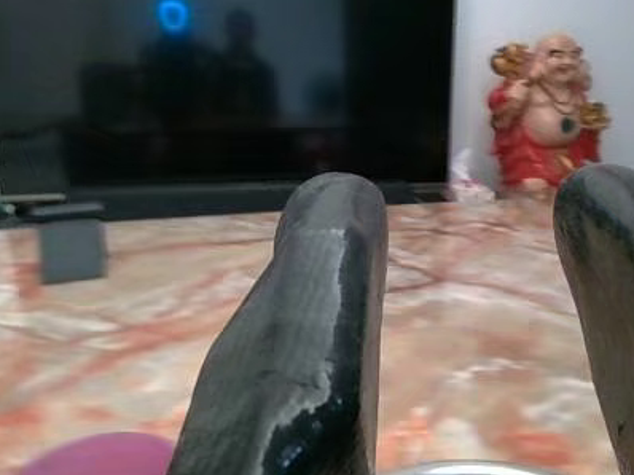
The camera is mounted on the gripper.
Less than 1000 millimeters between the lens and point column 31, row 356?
yes

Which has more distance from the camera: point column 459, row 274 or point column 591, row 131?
That's point column 591, row 131.

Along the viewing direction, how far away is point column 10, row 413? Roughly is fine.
It's roughly 469 millimeters from the lens.

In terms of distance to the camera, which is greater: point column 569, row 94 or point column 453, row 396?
I think point column 569, row 94.

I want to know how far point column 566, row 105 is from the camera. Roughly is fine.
Roughly 1506 millimeters.

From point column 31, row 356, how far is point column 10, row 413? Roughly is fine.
About 84 millimeters.

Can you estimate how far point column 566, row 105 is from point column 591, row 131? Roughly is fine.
Roughly 106 millimeters in a straight line.

